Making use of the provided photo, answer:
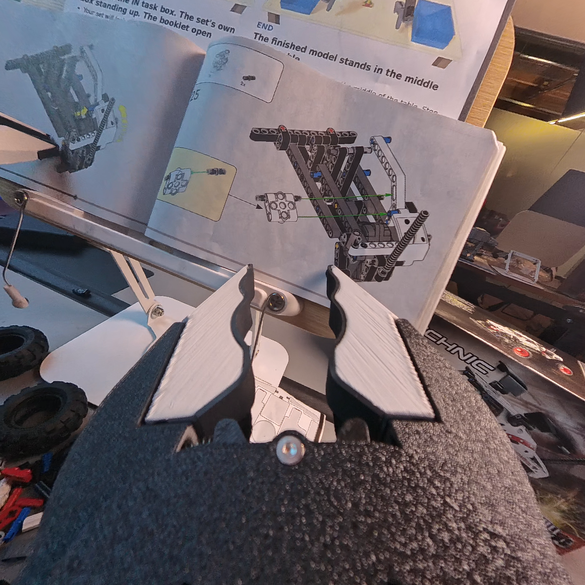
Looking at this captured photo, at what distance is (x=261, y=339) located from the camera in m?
0.349

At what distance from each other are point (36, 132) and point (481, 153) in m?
0.282

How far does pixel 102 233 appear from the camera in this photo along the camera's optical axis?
16.0 cm

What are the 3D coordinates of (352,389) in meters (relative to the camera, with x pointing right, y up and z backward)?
(0.017, -0.027, -0.068)

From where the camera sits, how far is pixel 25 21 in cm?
17.5

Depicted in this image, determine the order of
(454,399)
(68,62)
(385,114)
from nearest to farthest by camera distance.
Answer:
(454,399)
(385,114)
(68,62)

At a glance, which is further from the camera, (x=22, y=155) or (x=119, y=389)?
(x=22, y=155)

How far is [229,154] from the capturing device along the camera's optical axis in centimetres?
14.6

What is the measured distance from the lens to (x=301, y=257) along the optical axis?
0.148 m

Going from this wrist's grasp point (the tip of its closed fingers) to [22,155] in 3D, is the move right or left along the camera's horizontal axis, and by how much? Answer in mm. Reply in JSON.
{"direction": "left", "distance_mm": 171}

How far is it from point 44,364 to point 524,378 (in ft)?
1.460

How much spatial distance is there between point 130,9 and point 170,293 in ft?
0.994

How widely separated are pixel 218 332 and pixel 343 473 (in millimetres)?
57

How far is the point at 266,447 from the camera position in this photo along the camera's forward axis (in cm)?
5.2

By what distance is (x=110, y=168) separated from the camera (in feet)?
0.535

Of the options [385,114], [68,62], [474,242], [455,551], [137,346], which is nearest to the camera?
[455,551]

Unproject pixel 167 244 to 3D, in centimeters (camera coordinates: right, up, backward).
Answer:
(-7.9, 3.0, -15.4)

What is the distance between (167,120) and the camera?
0.517ft

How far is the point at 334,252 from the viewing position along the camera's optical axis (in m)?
0.147

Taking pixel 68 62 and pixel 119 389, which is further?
pixel 68 62

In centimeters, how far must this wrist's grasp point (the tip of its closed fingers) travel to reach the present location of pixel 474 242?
165.5

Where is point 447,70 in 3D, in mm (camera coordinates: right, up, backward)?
(90, 129, -142)

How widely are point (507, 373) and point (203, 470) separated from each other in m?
0.275

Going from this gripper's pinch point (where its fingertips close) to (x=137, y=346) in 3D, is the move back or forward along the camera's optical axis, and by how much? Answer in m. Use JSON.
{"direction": "forward", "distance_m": 0.131}

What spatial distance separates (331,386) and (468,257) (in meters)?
1.690

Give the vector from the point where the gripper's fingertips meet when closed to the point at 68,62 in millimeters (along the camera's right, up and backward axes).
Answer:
(-153, 142, -15)

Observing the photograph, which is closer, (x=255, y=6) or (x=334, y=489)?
(x=334, y=489)
